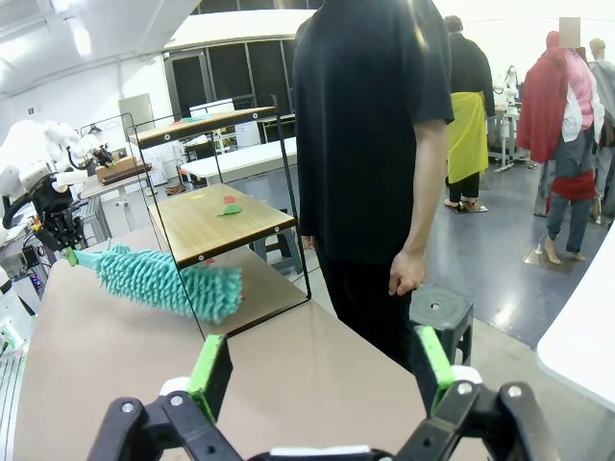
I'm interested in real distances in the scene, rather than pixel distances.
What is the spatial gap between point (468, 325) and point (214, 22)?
637.7cm

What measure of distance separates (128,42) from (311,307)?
525.4cm

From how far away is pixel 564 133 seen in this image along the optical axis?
5.105 ft

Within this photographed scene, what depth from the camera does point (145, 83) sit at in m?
5.18

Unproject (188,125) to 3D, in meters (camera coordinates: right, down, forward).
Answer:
(-0.159, -0.152, 0.428)

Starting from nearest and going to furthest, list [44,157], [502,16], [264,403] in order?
[264,403] < [44,157] < [502,16]

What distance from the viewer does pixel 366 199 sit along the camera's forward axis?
2.315 ft

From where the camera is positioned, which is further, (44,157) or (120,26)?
(120,26)

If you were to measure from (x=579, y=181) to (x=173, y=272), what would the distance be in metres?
2.17

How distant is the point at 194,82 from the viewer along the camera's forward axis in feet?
18.67

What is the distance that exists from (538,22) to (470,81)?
10.701 ft

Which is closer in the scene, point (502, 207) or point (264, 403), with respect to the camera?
point (264, 403)

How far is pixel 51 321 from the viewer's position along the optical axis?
65.7 cm

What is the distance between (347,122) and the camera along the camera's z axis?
64.7cm

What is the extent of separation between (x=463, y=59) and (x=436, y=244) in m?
1.48

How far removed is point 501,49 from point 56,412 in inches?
240.55

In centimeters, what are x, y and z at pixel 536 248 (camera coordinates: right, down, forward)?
(159.5, 6.8, 204.3)

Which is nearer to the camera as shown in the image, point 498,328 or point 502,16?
point 498,328

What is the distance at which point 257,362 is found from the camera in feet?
1.63

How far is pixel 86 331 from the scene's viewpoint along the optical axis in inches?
23.97

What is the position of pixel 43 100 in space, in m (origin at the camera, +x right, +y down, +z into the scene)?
(-4.338, -2.270, 4.153)

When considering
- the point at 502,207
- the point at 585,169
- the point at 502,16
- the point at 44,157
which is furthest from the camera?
the point at 502,16

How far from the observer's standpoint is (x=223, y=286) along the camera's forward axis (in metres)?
0.55
